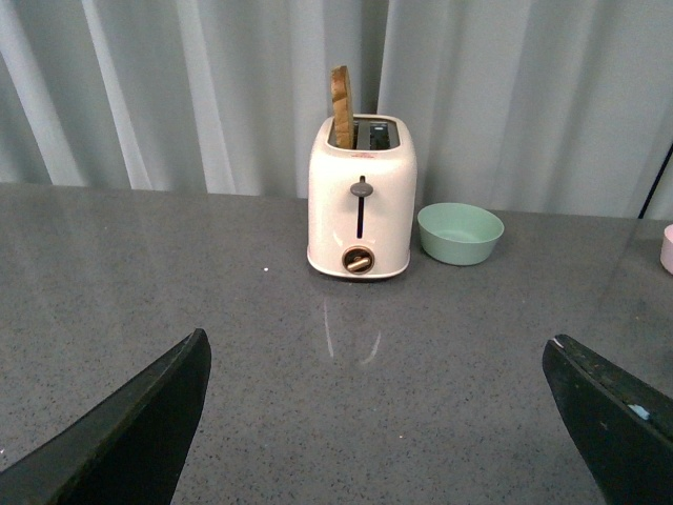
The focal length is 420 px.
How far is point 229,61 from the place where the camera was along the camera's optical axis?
0.64m

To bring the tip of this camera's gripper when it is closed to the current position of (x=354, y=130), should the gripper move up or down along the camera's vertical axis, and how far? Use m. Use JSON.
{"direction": "up", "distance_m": 0.200}

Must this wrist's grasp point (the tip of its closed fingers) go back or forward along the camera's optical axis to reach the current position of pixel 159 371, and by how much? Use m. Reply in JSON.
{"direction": "back", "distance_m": 0.020}

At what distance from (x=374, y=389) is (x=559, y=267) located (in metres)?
0.36

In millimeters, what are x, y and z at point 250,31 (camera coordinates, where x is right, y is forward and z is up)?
(-131, 641, 350)

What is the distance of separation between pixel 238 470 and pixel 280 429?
1.87 inches

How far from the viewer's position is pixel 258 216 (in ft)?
2.35

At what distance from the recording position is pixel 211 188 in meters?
0.79

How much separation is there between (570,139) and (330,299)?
0.49m

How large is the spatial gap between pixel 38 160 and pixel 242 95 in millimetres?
440

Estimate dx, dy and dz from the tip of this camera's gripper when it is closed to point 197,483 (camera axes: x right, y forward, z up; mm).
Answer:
(-115, 216, -150)

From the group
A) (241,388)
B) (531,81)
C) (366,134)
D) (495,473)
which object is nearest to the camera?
(495,473)

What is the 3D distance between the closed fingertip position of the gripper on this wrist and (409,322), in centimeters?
39.2

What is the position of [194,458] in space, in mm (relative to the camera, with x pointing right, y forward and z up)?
(-114, 336, -161)

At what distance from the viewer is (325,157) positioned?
18.49 inches

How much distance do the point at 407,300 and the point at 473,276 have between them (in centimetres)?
11.3

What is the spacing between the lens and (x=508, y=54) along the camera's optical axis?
0.60 meters

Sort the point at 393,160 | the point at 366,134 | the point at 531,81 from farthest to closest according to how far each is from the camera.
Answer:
1. the point at 531,81
2. the point at 366,134
3. the point at 393,160

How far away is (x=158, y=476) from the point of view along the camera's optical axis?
3.09 inches

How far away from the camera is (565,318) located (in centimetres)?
49.2

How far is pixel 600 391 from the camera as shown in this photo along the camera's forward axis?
3.15 inches

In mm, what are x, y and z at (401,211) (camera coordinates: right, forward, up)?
(75, 484, 54)

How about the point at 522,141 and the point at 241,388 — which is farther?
the point at 522,141

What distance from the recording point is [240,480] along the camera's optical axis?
32.0 centimetres

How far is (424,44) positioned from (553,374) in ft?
2.04

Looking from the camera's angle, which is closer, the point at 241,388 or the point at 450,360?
the point at 241,388

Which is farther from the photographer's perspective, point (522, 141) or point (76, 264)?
point (522, 141)
